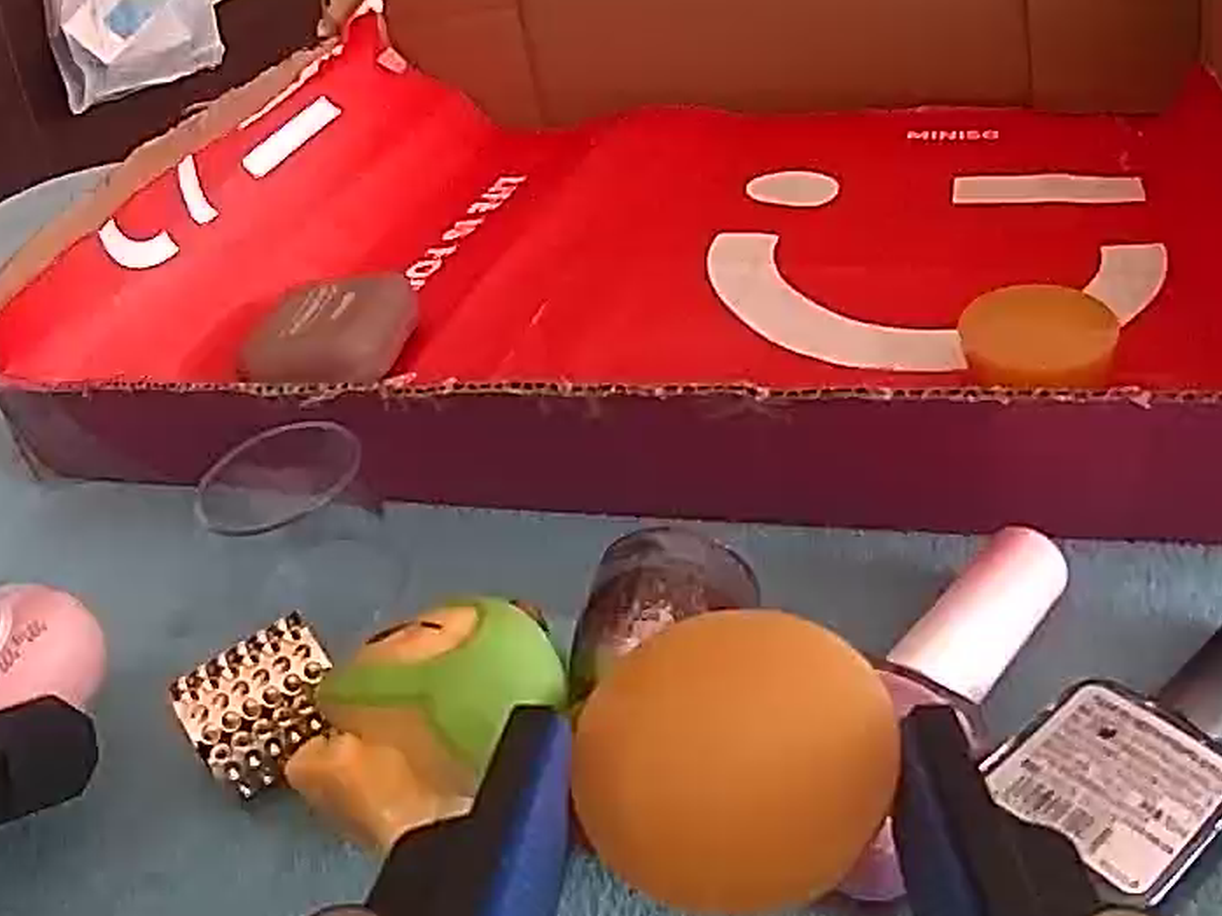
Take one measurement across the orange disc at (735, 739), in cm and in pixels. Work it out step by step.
Real span ≈ 3.5 cm
Edges: (735, 610), (735, 915)
Span in the image = 915 - 610 = 305 px
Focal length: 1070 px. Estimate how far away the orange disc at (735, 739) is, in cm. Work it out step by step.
Depth = focal length × real span / span in the image = 1070 × 3.5 / 305 = 12.3 cm
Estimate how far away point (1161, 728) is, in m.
0.145
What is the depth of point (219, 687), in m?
0.172
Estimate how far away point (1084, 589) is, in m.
0.197
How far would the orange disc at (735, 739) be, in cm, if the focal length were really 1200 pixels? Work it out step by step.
Depth = focal length × real span / span in the image = 1200 × 3.5 / 305 = 13.8 cm
